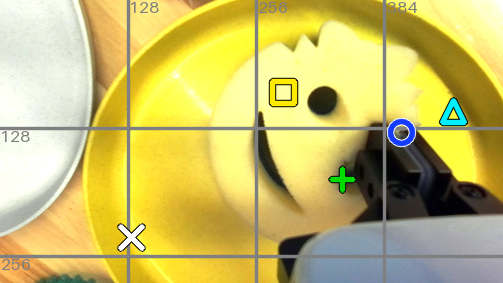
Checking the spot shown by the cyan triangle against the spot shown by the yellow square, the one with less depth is the spot shown by the yellow square.
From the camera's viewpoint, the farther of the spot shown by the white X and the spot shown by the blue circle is the spot shown by the white X.
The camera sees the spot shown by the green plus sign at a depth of 162 millimeters.
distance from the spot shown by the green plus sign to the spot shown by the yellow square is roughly 50 millimeters
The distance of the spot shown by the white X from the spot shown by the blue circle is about 185 millimeters.
